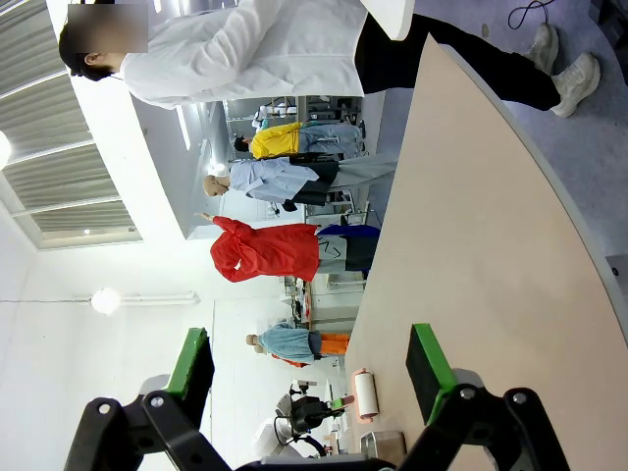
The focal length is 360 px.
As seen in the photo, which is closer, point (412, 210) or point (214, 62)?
point (412, 210)

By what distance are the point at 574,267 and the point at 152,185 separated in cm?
393.2

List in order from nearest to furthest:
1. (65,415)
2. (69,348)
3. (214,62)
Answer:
1. (214,62)
2. (65,415)
3. (69,348)

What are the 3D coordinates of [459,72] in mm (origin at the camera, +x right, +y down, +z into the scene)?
(146, -171, 311)

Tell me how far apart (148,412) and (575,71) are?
126.9cm

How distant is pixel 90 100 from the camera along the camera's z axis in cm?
260.2

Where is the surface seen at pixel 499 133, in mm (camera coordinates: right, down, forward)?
(155, -91, 262)

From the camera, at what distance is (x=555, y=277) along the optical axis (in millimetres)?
208

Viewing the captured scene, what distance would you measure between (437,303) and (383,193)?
3.414 meters

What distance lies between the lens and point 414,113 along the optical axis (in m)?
0.444

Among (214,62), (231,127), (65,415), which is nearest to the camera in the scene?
(214,62)

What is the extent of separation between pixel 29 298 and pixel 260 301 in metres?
3.561

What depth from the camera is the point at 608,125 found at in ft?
2.565

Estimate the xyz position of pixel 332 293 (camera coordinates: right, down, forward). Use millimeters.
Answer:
(228, 699, 4759)

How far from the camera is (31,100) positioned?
2.620 meters

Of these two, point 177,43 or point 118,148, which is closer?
point 177,43

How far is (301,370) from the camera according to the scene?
491.6 centimetres

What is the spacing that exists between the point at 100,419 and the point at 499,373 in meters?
0.313

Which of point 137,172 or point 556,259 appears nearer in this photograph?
point 556,259

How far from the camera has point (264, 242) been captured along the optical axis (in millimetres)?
2664

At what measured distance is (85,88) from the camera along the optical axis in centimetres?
249.9

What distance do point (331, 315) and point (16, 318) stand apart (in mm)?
4238

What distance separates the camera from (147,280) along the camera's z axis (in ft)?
15.520
